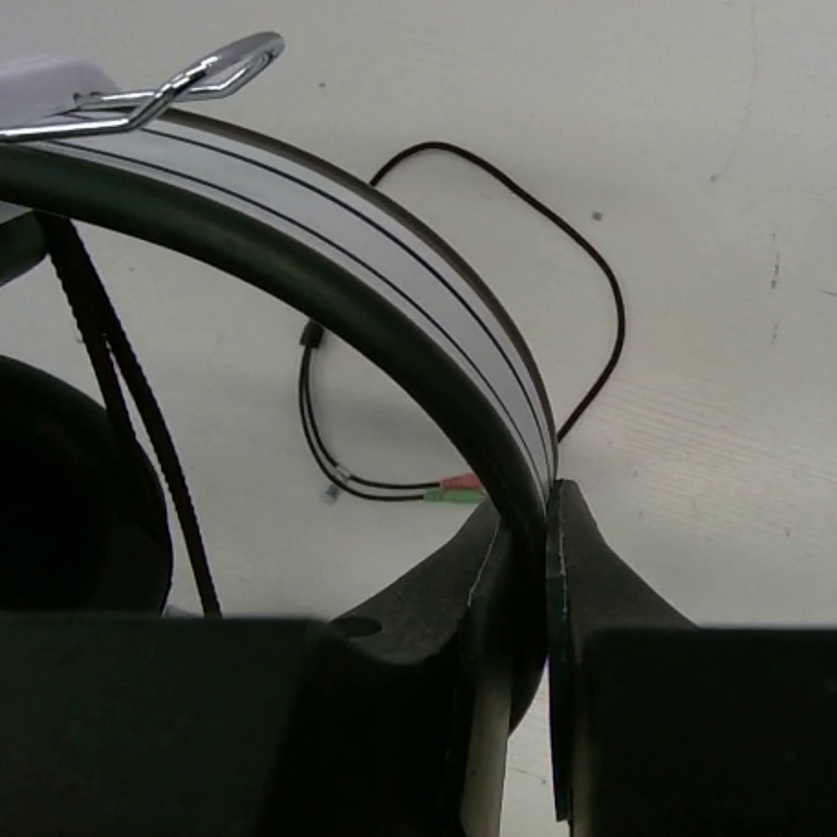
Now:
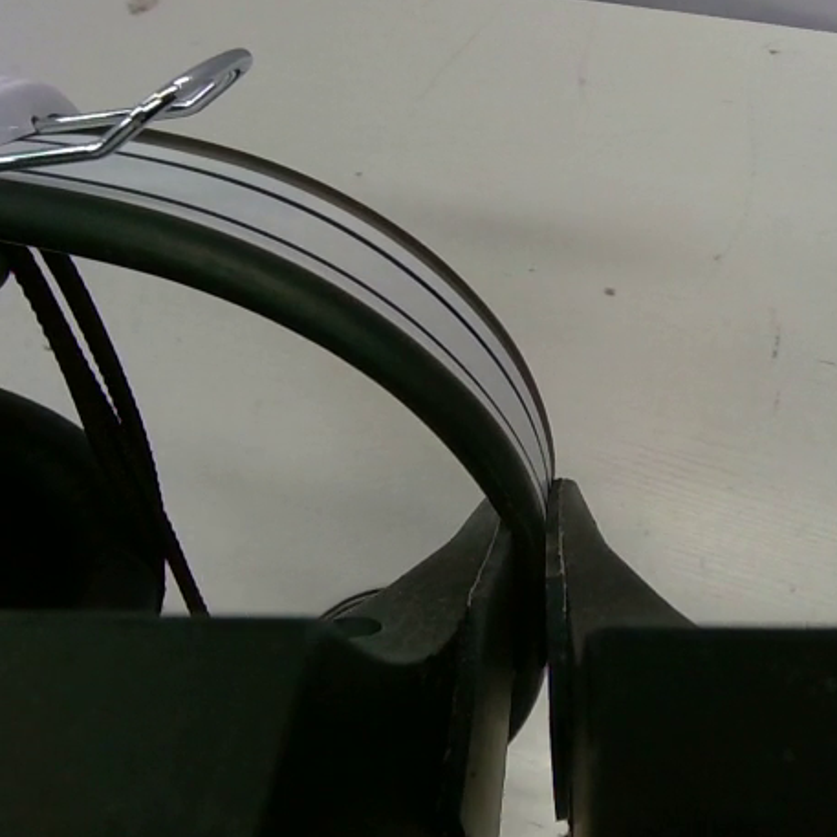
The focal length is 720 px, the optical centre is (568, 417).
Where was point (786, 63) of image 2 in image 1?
out of view
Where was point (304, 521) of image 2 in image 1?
[275, 462]
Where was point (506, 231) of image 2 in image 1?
[485, 150]
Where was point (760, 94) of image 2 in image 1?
out of view
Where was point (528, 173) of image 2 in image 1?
[509, 84]
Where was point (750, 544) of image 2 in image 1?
[743, 486]
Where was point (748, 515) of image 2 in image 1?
[742, 455]
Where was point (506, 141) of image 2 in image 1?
[485, 50]
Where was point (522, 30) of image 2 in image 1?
out of view
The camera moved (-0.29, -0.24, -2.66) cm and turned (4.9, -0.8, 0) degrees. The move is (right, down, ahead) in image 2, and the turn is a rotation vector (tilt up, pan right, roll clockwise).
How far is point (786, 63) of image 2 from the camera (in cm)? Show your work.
Same point in image 1: out of view, so can't triangulate
Depth ≈ 49.2 cm
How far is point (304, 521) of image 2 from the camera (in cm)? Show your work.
Same point in image 1: (275, 462)
Lens distortion: small
Without the rotation = (275, 462) rotated by (-4.9, 0.8, 0) degrees = (284, 524)
Parallax in x = 284 - 304 = -20 px
Pixels from centre = 284 - 568 = -284 px
Depth = (focal length * move right - pixels from centre * move ahead) / parallax = (720 * (-0.29) - (-284) * (-2.66)) / (-20) = (-208.8 - 755.44) / (-20) = -964.24 / (-20) = 48.2 cm
